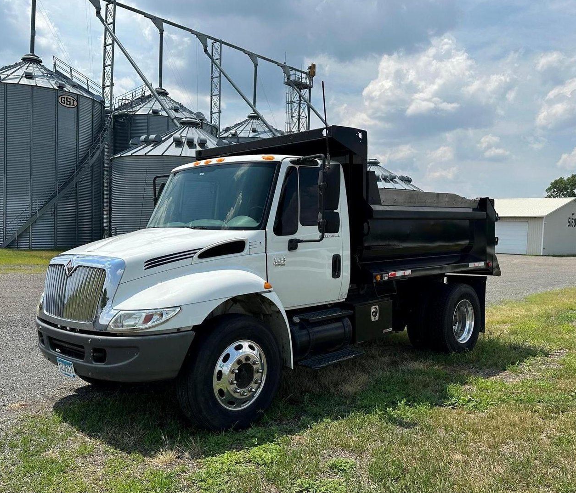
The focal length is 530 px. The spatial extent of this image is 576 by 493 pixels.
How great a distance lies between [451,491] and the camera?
12.1 ft

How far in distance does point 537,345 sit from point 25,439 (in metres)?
7.42

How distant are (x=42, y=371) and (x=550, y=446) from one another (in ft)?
19.2

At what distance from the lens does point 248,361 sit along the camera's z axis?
4.97 m

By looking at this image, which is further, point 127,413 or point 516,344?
point 516,344

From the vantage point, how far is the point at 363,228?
6.61 metres

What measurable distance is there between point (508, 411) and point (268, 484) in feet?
9.18

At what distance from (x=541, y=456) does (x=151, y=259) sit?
3.63 m

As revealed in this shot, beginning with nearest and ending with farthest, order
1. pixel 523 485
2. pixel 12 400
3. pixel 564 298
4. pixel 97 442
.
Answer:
pixel 523 485 → pixel 97 442 → pixel 12 400 → pixel 564 298

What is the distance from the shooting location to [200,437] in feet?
15.2

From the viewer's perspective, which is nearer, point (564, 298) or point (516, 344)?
point (516, 344)

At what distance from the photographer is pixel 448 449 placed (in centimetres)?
441

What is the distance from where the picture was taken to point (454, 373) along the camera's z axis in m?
6.90

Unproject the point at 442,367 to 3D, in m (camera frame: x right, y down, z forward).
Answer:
(2.09, 1.65, 7.24)

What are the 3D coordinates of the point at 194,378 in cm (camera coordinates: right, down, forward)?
(-81, 114, 460)

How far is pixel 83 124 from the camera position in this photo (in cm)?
3480

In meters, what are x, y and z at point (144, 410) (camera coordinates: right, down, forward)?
(-1.44, 1.65, 5.35)

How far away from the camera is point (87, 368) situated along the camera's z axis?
4.55 m

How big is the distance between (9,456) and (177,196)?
310cm

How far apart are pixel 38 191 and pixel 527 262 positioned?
31.2 m

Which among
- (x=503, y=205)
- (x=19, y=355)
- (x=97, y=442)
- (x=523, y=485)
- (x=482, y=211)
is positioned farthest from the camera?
(x=503, y=205)

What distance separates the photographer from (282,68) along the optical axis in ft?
155

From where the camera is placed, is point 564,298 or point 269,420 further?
point 564,298
